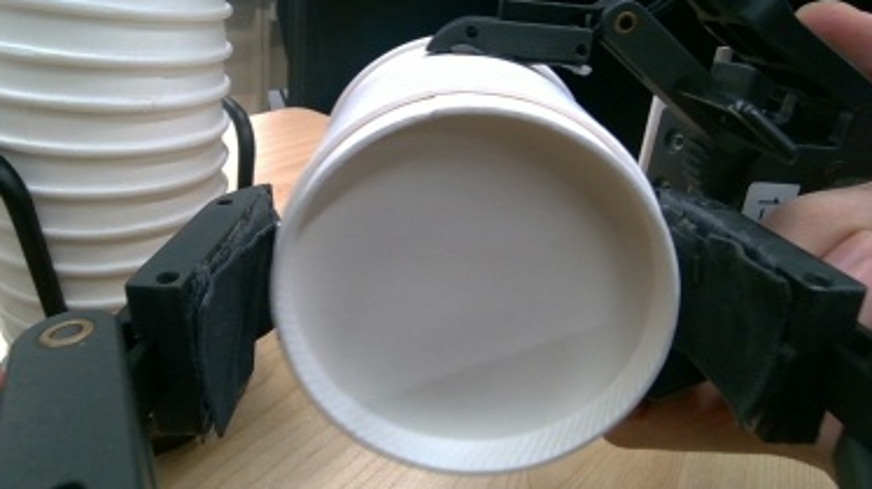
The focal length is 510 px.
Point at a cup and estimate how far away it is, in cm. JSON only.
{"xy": [472, 280], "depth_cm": 7.8}
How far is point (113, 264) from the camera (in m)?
0.17
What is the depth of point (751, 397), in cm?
7.1
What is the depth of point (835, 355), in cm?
6.5
